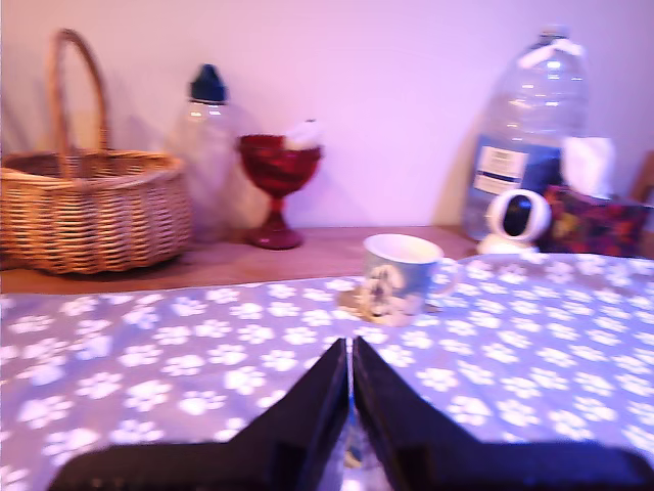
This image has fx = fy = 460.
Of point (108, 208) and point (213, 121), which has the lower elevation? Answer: point (108, 208)
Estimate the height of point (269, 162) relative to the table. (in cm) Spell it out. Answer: twelve centimetres
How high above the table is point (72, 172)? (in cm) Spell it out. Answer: twelve centimetres
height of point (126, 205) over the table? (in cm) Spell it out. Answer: nine centimetres
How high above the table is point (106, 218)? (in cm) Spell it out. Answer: seven centimetres
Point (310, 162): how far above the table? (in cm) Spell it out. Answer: thirteen centimetres
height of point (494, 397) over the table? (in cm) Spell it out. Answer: zero centimetres
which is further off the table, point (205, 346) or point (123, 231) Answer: point (123, 231)
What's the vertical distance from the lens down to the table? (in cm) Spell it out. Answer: twenty-five centimetres
